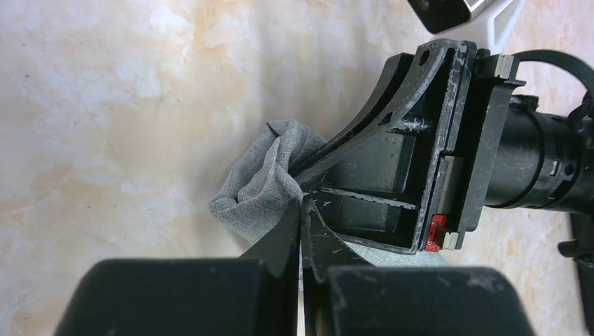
Which one is more distant from the lens: point [123, 176] or point [524, 262]? point [524, 262]
What's the distance between point [164, 47] and point [77, 134]? I need it in inches. 2.3
Quick sanity check: point [546, 150] more than 8.8 inches out from the camera? True or false? False
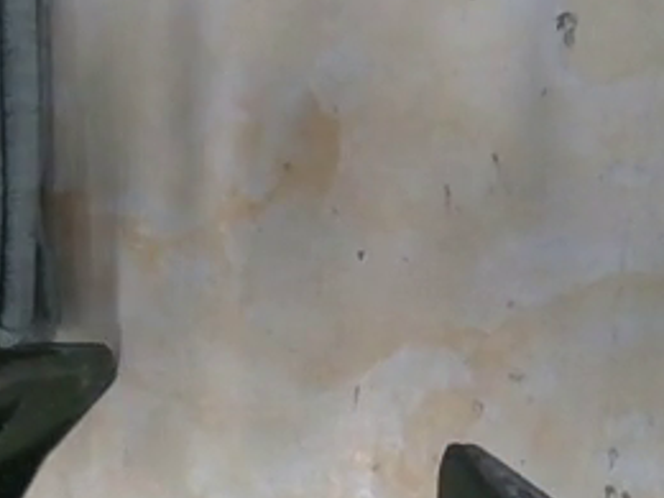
Which one is more distant from the lens: point [37, 192] or point [333, 381]? point [37, 192]
What's the distance between point [333, 381] and point [371, 236]? I need it in inches. 1.3
Quick sanity check: point [141, 197] more than 7 inches out from the camera? True or false? True
